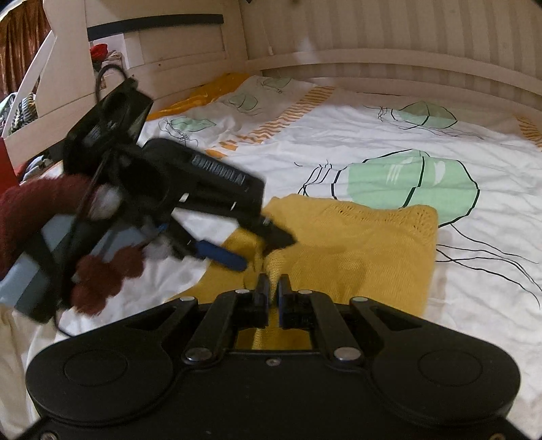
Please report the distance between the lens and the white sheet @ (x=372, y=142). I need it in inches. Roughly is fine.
19 inches
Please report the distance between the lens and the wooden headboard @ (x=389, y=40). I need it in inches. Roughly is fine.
31 inches
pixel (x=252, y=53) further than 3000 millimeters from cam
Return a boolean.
False
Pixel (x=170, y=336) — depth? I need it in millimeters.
63 millimeters
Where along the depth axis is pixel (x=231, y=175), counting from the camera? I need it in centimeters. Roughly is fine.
14 centimeters
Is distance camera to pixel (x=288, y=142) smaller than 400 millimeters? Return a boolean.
False
